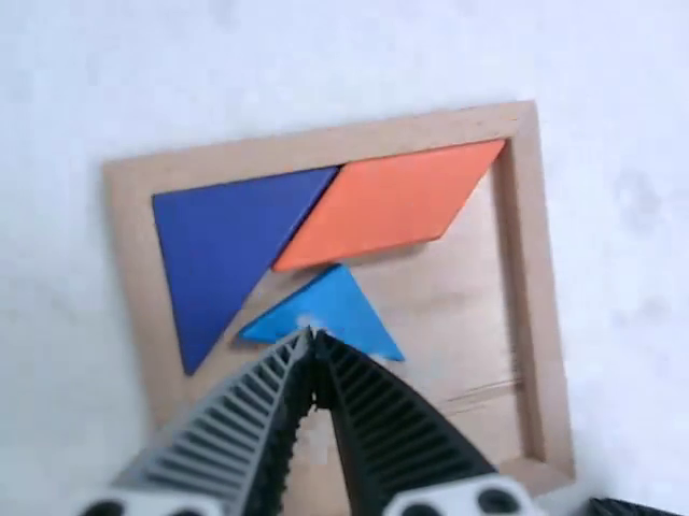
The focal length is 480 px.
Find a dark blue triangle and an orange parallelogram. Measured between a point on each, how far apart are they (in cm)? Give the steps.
Dark blue triangle: at (221, 242), depth ≈ 12.8 cm
Orange parallelogram: at (393, 205), depth ≈ 13.6 cm
Difference across the image ≈ 4.7 cm
Depth difference = 13.6 − 12.8 = 0.8 cm
Straight-line distance = √(difference across the image² + depth difference²) = √(4.7² + 0.8²) = 4.8 cm
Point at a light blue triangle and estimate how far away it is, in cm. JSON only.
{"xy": [335, 306], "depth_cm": 14.0}
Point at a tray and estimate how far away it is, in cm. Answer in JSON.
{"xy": [530, 270], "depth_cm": 15.0}
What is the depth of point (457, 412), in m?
0.153
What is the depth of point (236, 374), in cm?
10.4
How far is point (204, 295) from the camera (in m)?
0.128
